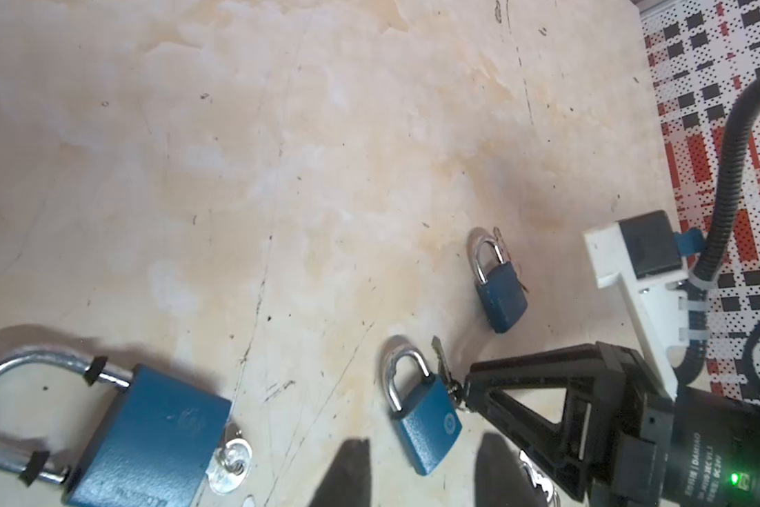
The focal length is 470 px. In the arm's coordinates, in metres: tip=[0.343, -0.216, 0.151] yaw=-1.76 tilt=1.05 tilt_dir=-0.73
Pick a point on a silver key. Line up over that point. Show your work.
Silver key: at (227, 459)
Spot straight below the gripper: (202, 434)
Offset right in the picture ≈ 0.016 m
Offset up in the picture ≈ -0.010 m
Picture right, in the arm's axes = (cos(yaw), sin(yaw)) = (cos(-1.76), sin(-1.76)) = (-0.188, -0.982)
Picture up, in the arm's axes = (-sin(yaw), cos(yaw)) = (0.982, -0.188)
Move = offset right · picture right + offset up · picture up = 0.016 · (-0.188, -0.982) + (-0.010) · (0.982, -0.188) = (-0.013, -0.014) m
Goal = tip + move = (0.343, -0.216) + (-0.013, -0.014) = (0.330, -0.230) m
Length of the move = √((-0.013)² + (-0.014)²) = 0.019 m
Lined up before the move (within 0.02 m)? 0.019 < 0.02, so yes
